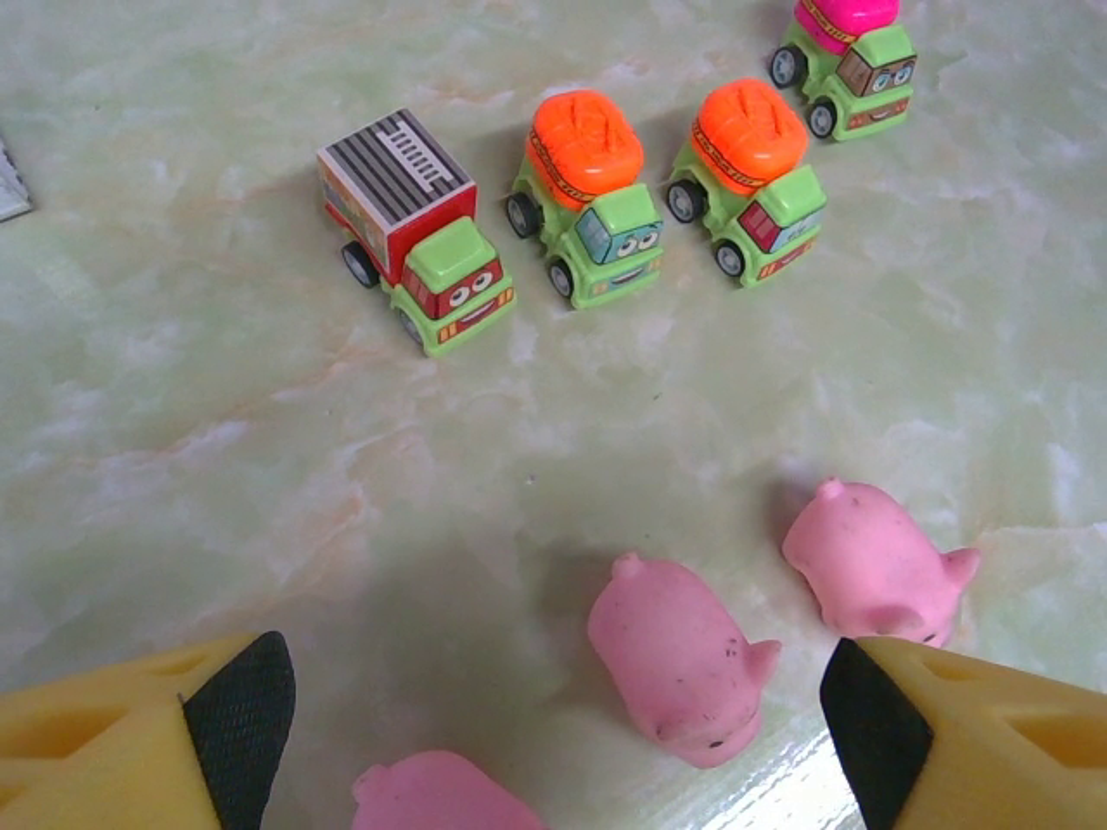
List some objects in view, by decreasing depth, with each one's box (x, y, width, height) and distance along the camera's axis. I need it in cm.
- green toy truck: [770, 0, 147, 140], 21.3 cm
- green toy truck: [666, 78, 161, 209], 18.5 cm
- green toy truck: [505, 90, 157, 218], 17.3 cm
- pink pig toy: [782, 477, 199, 170], 15.8 cm
- green toy truck: [318, 109, 197, 247], 15.6 cm
- pink pig toy: [588, 553, 194, 216], 14.2 cm

